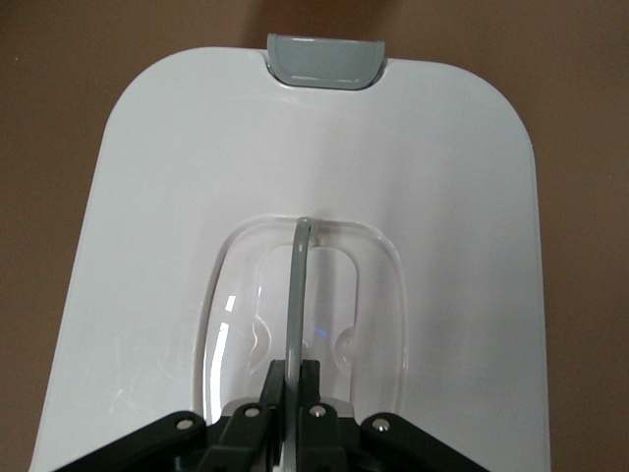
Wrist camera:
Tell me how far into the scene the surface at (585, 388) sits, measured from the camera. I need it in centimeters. About 30.8 centimeters.
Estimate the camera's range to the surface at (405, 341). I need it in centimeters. About 20.1 centimeters.
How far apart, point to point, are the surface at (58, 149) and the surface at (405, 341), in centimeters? About 36.1 centimeters.
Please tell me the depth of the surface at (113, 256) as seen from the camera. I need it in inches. About 8.1 inches.
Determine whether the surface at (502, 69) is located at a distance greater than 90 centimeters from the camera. No.
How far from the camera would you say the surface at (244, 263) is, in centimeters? About 21.0 centimeters.
